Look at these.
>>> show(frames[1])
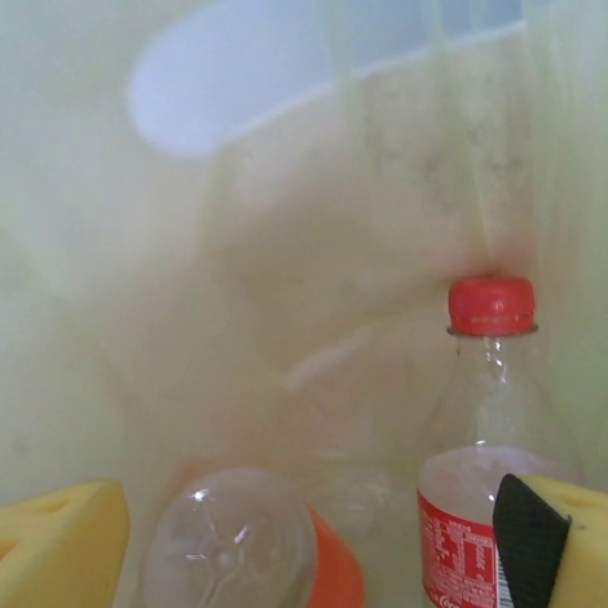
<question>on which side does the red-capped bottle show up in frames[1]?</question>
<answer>right</answer>
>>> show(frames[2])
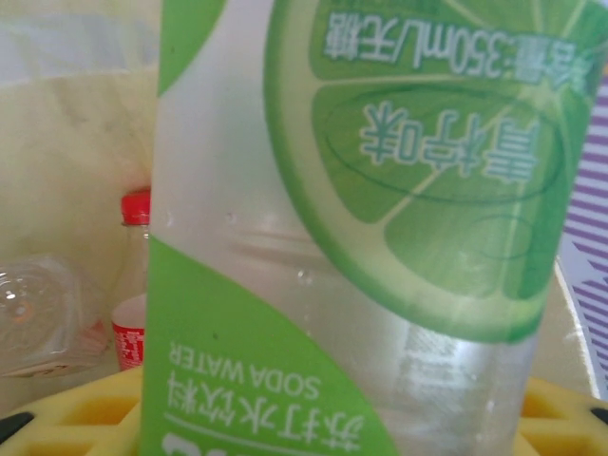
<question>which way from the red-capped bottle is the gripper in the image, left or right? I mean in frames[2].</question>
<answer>right</answer>
